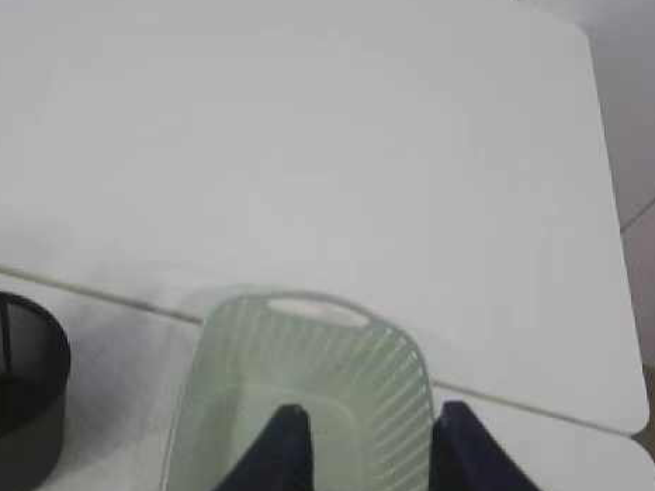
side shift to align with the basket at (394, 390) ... 2.3cm to the right
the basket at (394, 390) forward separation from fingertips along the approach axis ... 30.2cm
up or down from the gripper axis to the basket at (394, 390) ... down
